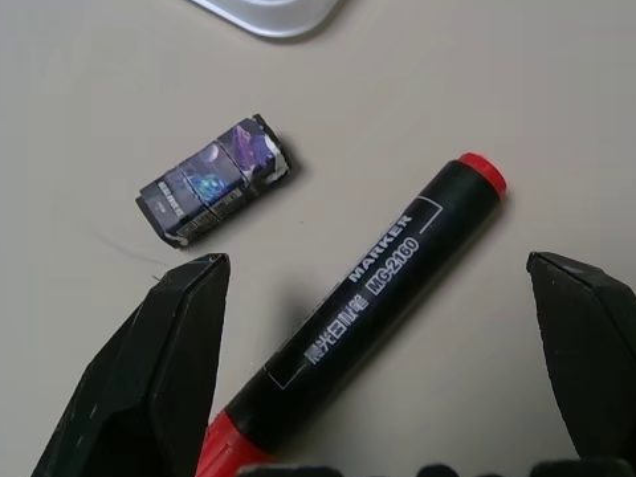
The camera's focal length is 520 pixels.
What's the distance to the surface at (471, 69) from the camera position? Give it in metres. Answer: I'd say 0.157 m.
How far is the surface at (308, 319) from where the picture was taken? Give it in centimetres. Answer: 14.2 cm.
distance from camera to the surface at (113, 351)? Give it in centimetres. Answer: Approximately 8.7 cm.
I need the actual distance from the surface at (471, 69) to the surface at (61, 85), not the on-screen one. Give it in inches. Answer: Somewhere around 5.2 in.
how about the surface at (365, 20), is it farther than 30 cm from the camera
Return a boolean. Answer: False
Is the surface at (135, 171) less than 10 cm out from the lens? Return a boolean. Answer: False
